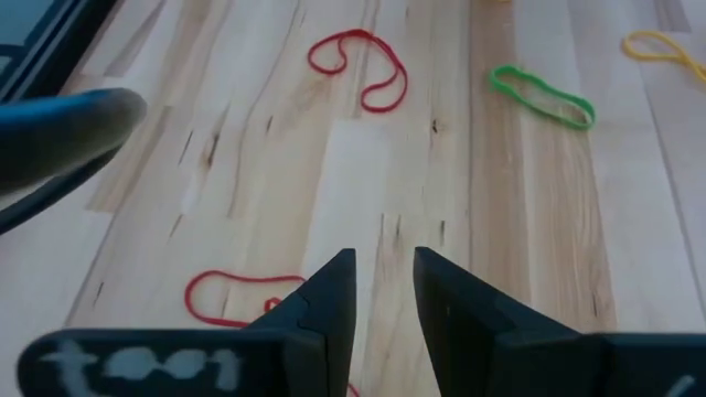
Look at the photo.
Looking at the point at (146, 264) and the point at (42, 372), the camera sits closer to the point at (42, 372).
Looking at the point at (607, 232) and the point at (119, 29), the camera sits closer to the point at (607, 232).
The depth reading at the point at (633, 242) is 20.6 centimetres.
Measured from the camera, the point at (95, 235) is 22.8 centimetres away.
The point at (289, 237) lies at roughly 21.9 centimetres from the camera.
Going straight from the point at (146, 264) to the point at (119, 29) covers 22.9 centimetres.
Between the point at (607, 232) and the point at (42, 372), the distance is 25.0 centimetres.
